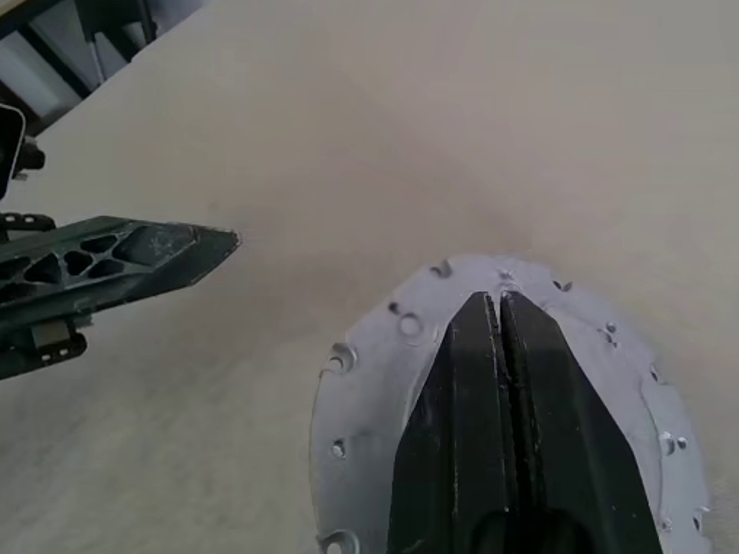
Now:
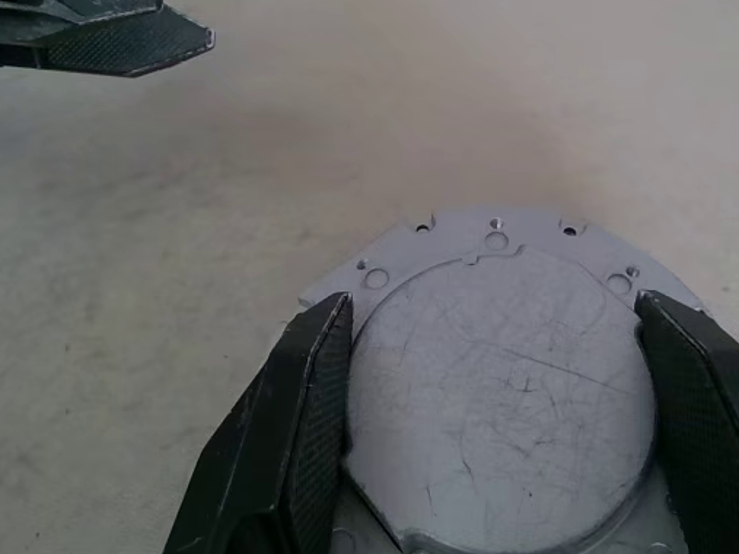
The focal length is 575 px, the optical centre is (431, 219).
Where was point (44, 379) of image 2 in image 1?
[208, 550]
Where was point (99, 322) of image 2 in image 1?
[233, 494]
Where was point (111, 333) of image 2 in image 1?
[244, 499]
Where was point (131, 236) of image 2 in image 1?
[235, 417]
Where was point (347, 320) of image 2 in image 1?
on the gripper
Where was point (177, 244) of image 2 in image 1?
[270, 413]
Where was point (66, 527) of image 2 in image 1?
out of view
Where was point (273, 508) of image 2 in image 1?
on the gripper
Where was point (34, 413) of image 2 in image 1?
out of view
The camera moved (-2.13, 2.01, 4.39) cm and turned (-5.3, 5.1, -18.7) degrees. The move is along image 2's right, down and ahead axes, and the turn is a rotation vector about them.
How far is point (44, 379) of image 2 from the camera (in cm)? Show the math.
In image 1: (208, 550)
Lens distortion: too large to triangulate
Estimated depth ~ 14.3 cm
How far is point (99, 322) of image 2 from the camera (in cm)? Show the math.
In image 1: (233, 494)
Lens distortion: small
Without the rotation = (233, 494) rotated by (5.3, -5.1, 18.7) degrees = (111, 356)
Shift in y = 356 - 322 = 34 px
Pixels from centre = 356 - 219 = 137 px
Depth = (focal length * move down - pixels from centre * move ahead) / shift = (575 * 2.01 - 137 * 4.39) / 34 = (1155.75 - 601.43) / 34 = 554.32 / 34 = 16.3 cm
